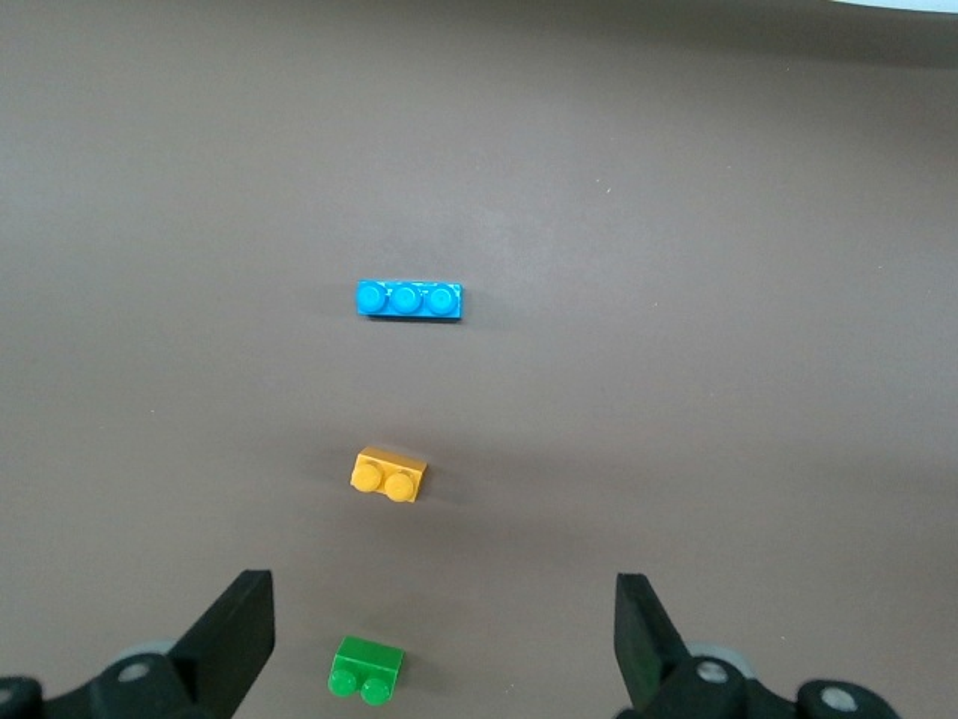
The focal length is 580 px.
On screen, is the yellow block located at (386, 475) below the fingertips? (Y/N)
N.
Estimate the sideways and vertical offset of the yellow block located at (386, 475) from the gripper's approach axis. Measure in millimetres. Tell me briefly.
You'd move 79 mm to the left and 71 mm down.
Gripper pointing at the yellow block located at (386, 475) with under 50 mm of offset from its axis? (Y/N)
N
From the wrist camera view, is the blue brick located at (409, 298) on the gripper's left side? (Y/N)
Y
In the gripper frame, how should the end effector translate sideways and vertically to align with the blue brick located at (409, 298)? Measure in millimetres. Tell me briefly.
Go 57 mm to the left and 91 mm up.
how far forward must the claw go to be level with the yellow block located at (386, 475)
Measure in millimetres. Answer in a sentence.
Counting only the direction the gripper points, the yellow block located at (386, 475) is ahead of the jaw tips by 364 mm.
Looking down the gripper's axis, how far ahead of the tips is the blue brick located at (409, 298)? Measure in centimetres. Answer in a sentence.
The approach depth from the fingertips to the blue brick located at (409, 298) is about 36.7 cm.
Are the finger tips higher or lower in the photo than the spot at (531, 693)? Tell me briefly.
The finger tips are higher in the photo.
